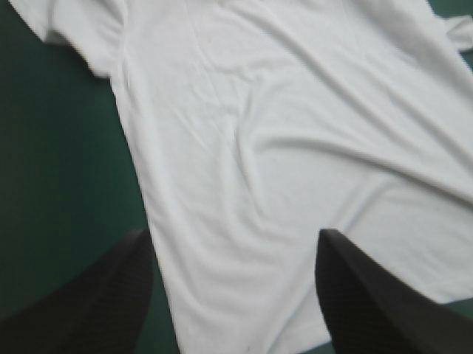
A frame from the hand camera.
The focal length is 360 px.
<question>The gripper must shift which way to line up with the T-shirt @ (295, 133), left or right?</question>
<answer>right</answer>
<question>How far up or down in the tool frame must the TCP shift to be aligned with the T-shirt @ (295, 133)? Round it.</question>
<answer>down: 6 centimetres</answer>
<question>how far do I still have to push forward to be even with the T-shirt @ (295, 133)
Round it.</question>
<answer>34 centimetres</answer>
